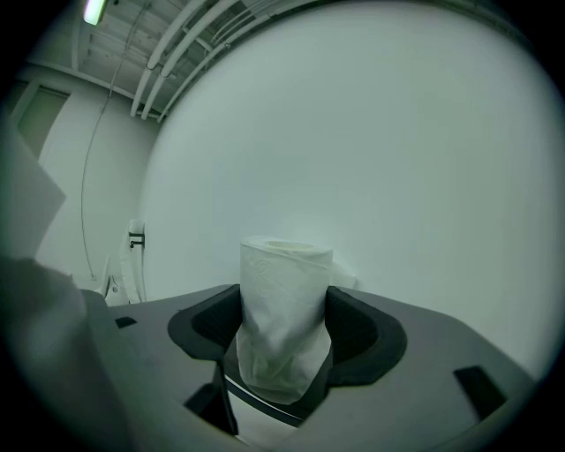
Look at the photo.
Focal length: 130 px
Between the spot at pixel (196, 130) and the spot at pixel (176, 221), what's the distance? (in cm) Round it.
Somewhere around 32 cm.

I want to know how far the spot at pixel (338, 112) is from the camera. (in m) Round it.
It's 0.14 m away.

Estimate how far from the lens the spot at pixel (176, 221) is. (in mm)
327 mm, roughly.

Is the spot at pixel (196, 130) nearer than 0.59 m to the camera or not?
yes

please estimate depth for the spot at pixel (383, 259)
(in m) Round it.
Roughly 0.11 m.

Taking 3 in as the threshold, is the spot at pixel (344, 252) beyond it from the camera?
yes

